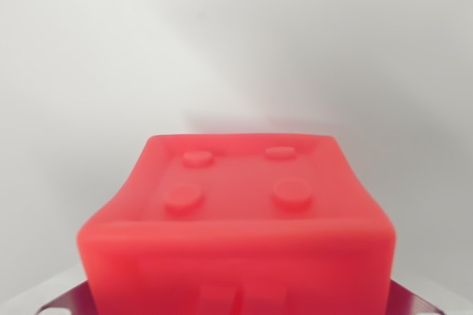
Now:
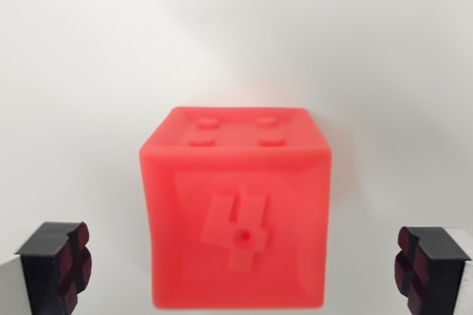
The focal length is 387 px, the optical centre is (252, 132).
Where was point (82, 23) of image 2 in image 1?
[66, 20]
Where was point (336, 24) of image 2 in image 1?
[350, 20]
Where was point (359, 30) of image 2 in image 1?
[375, 25]
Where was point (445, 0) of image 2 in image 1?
out of view
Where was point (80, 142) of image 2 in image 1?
[66, 151]
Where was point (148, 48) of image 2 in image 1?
[140, 47]
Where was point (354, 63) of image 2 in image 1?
[370, 62]
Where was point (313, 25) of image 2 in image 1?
[324, 21]
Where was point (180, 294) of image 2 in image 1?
out of view
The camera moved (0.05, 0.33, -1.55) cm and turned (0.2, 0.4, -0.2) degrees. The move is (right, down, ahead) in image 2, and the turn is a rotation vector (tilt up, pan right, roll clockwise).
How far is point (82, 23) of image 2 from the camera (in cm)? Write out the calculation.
Same point in image 1: (66, 20)
Lens distortion: small
With the camera's turn undone = (66, 20) rotated by (-0.2, -0.4, 0.2) degrees = (63, 20)
Parallax in x = 63 − 82 = -19 px
Pixels from centre = 63 − 252 = -189 px
Depth = (focal length × move right − pixels from centre × move ahead) / parallax = (387 × 0.05 − (-189) × (-1.55)) / (-19) = (19.35 − 292.95) / (-19) = -273.6 / (-19) = 14.4 cm
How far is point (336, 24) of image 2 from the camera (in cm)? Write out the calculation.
Same point in image 1: (350, 20)
Lens distortion: small
With the camera's turn undone = (350, 20) rotated by (-0.2, -0.4, 0.2) degrees = (347, 22)
Parallax in x = 347 − 336 = 11 px
Pixels from centre = 347 − 252 = 95 px
Depth = (focal length × move right − pixels from centre × move ahead) / parallax = (387 × 0.05 − 95 × (-1.55)) / 11 = (19.35 − (-147.25)) / 11 = 166.6 / 11 = 15.1 cm
